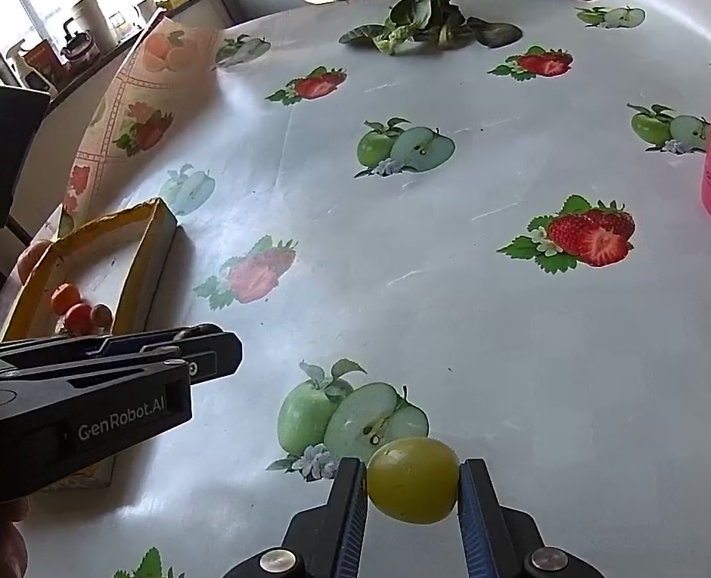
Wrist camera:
Straight-line distance, the point at (107, 124) to the point at (458, 290) in mm? No need to be exact.
564
I want to know how far the point at (647, 12) is from the camera. [mm] No need to be exact.
430
ok so the point at (490, 357) and the point at (107, 124), which one is further away from the camera in this shot
point at (107, 124)
What's the distance between the point at (418, 511) and the point at (490, 357) in mm? No need to be exact.
150
In this image, which is closer: the point at (418, 511) or the point at (697, 390)?
point at (418, 511)
What's the distance to the point at (458, 290) from the camera position in mm? No need to be exact.
289
Looking at this photo, what's the depth of the point at (303, 91) in mm? No need to be exact.
512
